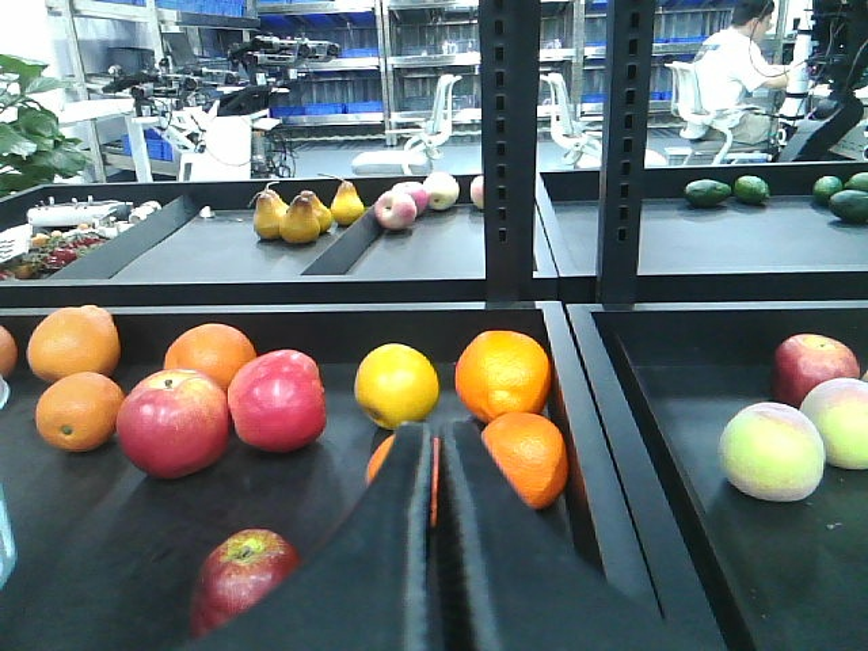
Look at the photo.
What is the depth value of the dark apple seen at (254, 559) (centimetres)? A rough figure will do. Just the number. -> 40
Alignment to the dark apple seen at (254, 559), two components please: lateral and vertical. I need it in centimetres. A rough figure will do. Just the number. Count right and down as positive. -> -10, 21
